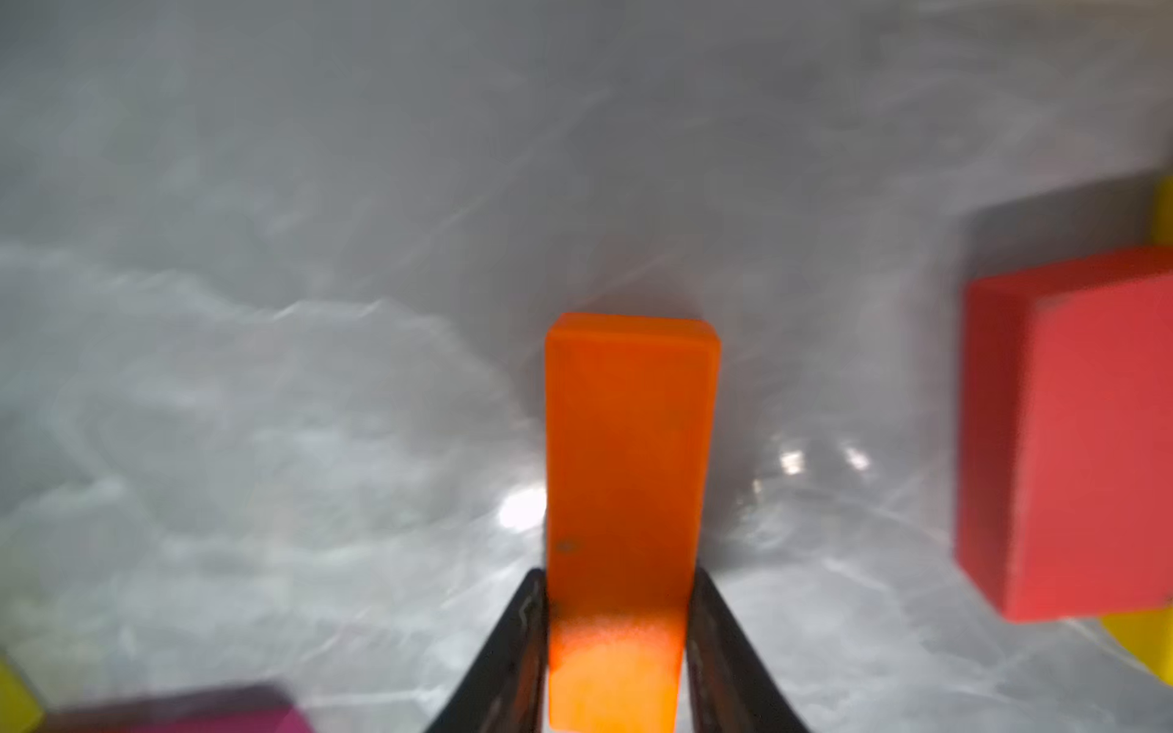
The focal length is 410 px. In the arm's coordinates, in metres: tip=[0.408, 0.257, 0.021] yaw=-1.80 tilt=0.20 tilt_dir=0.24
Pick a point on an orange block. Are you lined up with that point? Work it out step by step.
Orange block: at (629, 370)
Where the gripper would land: (601, 594)
Error right in the picture ≈ 0.006 m
Error up in the picture ≈ 0.054 m
Picture right, in the arm's axes = (cos(yaw), sin(yaw)) = (cos(-1.80), sin(-1.80)) = (-0.227, -0.974)
Picture up, in the arm's axes = (-sin(yaw), cos(yaw)) = (0.974, -0.227)
Move = error right × picture right + error up × picture up = 0.006 × (-0.227, -0.974) + 0.054 × (0.974, -0.227) = (0.051, -0.018) m
New position = tip + move = (0.408, 0.257) + (0.051, -0.018) = (0.459, 0.239) m
Length of the move = √(0.051² + (-0.018)²) = 0.054 m
Lined up (within 0.02 m)? 0.054 ≥ 0.02, so no
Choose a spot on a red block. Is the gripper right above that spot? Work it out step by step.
Red block: at (1065, 482)
Where the gripper would land: (601, 594)
Error right in the picture ≈ 0.081 m
Error up in the picture ≈ 0.036 m
Picture right, in the arm's axes = (cos(yaw), sin(yaw)) = (cos(-1.80), sin(-1.80)) = (-0.227, -0.974)
Picture up, in the arm's axes = (-sin(yaw), cos(yaw)) = (0.974, -0.227)
Move = error right × picture right + error up × picture up = 0.081 × (-0.227, -0.974) + 0.036 × (0.974, -0.227) = (0.017, -0.087) m
New position = tip + move = (0.408, 0.257) + (0.017, -0.087) = (0.425, 0.170) m
Length of the move = √(0.017² + (-0.087)²) = 0.089 m
Lined up (within 0.02 m)? 0.089 ≥ 0.02, so no
